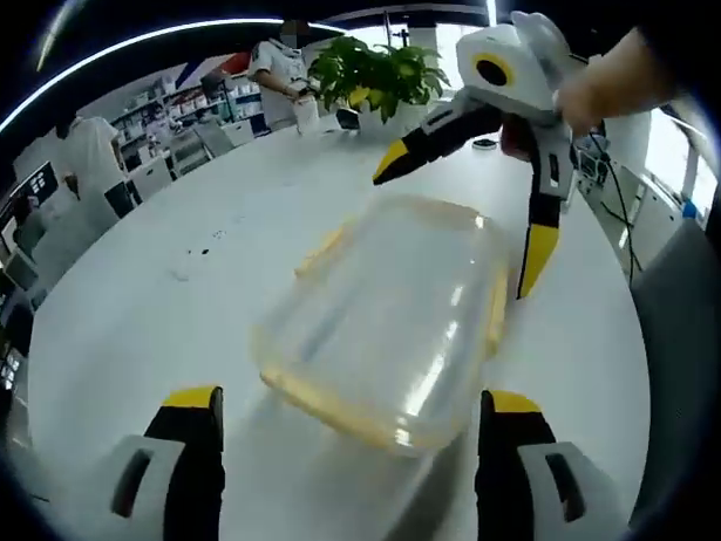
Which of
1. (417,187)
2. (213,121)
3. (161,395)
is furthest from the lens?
(213,121)

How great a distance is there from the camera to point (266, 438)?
13.3 centimetres

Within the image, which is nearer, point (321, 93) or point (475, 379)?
point (475, 379)

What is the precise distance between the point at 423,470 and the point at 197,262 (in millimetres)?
339

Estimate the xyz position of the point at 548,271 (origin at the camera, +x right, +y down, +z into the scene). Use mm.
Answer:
(223, -1, 233)

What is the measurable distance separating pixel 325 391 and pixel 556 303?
0.781 ft

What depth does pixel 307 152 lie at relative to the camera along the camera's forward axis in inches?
23.74

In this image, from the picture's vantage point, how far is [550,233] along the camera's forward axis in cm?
12.4

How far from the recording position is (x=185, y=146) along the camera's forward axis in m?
1.96

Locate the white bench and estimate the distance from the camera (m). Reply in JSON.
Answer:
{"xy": [158, 303], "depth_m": 0.231}

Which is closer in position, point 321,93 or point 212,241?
point 212,241

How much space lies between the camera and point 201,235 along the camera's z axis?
0.34 metres

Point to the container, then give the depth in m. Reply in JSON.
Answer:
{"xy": [387, 315], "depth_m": 0.207}

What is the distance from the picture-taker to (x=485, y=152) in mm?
573

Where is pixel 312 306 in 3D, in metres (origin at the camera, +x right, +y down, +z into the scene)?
(-0.043, 0.032, 0.219)

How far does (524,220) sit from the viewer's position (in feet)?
1.02

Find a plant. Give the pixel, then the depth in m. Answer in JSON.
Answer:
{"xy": [375, 75], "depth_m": 0.480}

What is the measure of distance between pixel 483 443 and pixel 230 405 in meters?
0.17

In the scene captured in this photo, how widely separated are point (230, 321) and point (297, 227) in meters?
0.16

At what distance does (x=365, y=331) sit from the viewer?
0.20 metres
